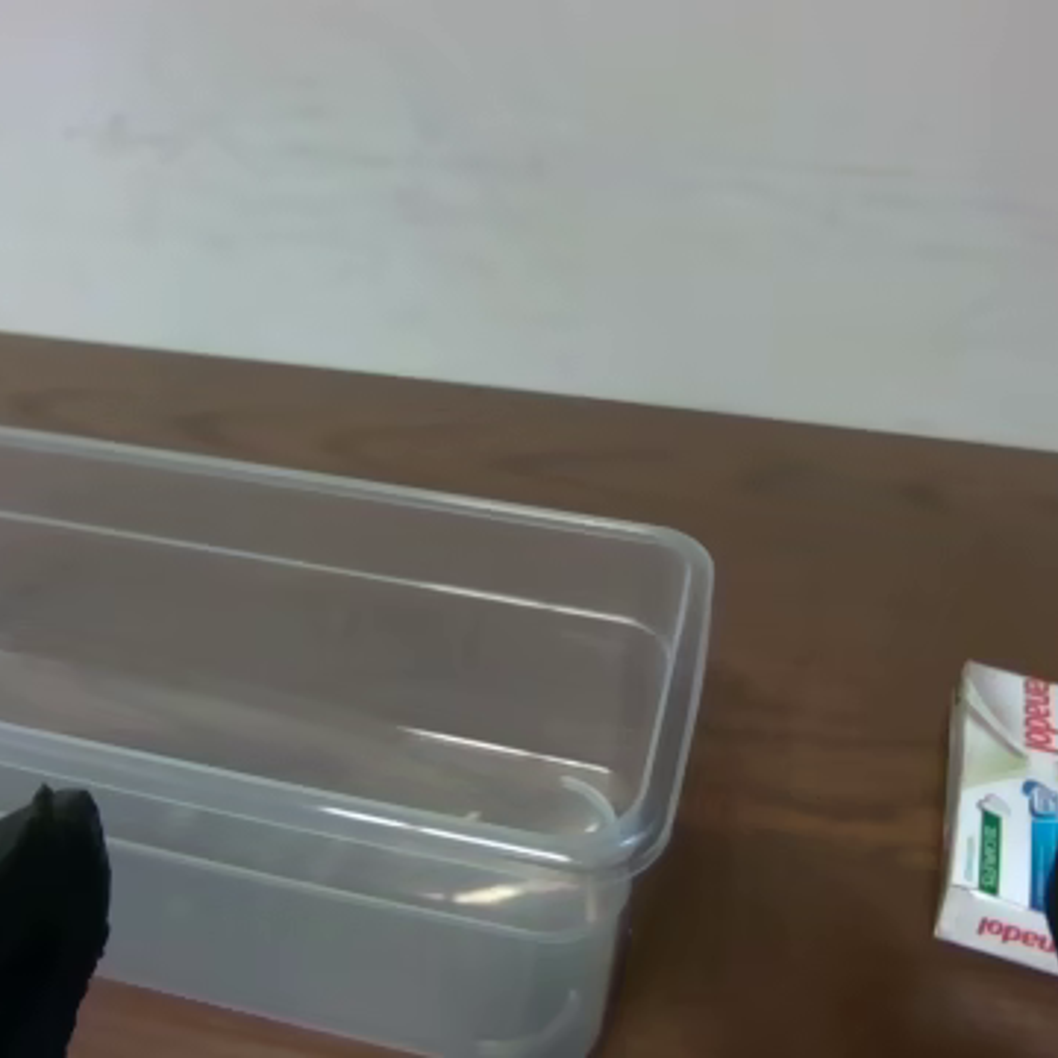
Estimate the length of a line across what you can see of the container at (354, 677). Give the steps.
Actual span ≈ 15.8 cm
Edge pixels: (111, 976), (192, 457)
Span in the image = sqrt((192 - 111)^2 + (976 - 457)^2) = 525 px
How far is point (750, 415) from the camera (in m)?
0.619
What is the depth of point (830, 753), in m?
0.354
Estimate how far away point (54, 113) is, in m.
0.603
